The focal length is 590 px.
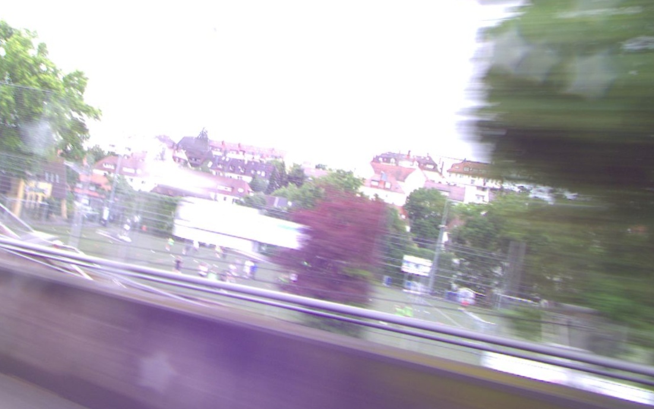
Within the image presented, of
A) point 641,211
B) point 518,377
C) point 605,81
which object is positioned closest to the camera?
point 605,81

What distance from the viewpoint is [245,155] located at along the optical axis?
2418 cm

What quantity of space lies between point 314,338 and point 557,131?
1956cm

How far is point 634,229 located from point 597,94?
5.15 feet

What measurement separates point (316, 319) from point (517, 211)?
680 inches

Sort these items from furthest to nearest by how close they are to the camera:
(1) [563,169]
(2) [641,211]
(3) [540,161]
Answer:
(2) [641,211], (1) [563,169], (3) [540,161]

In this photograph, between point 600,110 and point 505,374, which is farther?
point 505,374

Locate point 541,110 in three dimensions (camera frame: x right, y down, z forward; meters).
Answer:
(1.04, -0.44, 3.08)

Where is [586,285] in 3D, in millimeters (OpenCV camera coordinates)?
(8800, 2700, 21688)

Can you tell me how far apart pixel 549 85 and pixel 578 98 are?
8.2 inches

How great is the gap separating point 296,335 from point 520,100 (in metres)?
20.4

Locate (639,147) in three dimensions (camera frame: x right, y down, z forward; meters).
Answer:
(1.89, -0.33, 3.93)

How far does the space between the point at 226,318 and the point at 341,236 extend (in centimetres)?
641

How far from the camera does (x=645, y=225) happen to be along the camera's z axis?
12.9ft

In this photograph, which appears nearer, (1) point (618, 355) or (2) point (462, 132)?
(2) point (462, 132)

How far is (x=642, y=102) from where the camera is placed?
9.31 ft

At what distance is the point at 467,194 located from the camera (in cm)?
378

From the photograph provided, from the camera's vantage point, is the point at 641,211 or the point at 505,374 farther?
the point at 505,374

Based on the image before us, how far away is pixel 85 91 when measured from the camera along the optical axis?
6055cm

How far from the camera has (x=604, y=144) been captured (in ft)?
12.6

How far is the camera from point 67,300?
833 inches

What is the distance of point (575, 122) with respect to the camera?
9.05 ft

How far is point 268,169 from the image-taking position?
24.1 meters
